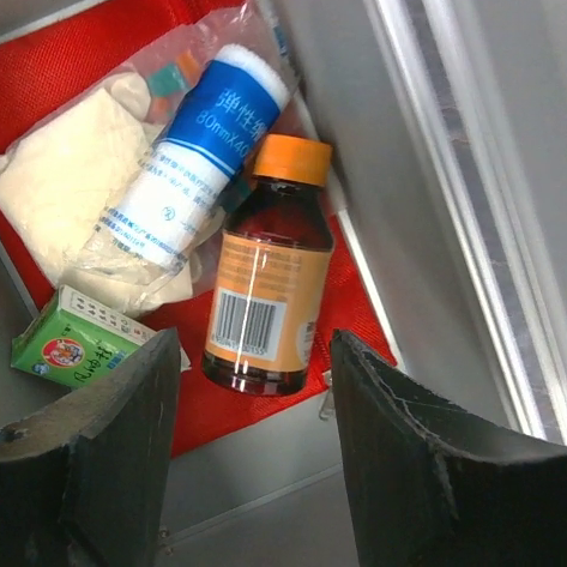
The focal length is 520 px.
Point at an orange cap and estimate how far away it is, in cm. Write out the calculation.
Position in the image: (293, 160)
Edges: (259, 153), (329, 165)
Size in pixels = √((329 - 259)² + (165 - 153)²) = 71 px
Actual size ≈ 2.7 cm
Distance = focal length × actual size / size in pixels = 520 × 2.7 / 71 = 19.8 cm
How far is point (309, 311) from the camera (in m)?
0.20
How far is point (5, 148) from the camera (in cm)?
20.8
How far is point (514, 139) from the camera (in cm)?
12.2
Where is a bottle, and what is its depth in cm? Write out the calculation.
Position in the image: (278, 237)
Edges: (247, 392), (298, 138)
Size in pixels = √((298 - 247)² + (392 - 138)²) = 259 px
Actual size ≈ 9.8 cm
Distance = focal length × actual size / size in pixels = 520 × 9.8 / 259 = 19.7 cm
